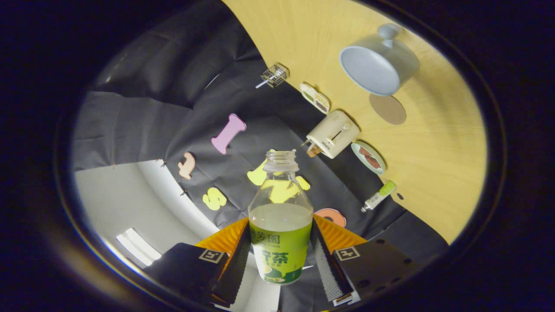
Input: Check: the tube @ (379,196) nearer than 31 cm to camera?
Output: No
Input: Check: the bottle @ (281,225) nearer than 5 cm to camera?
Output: No
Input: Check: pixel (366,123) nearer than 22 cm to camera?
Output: No
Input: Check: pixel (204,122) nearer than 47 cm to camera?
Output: No
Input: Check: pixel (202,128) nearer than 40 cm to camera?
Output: No
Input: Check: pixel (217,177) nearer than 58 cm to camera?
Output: No
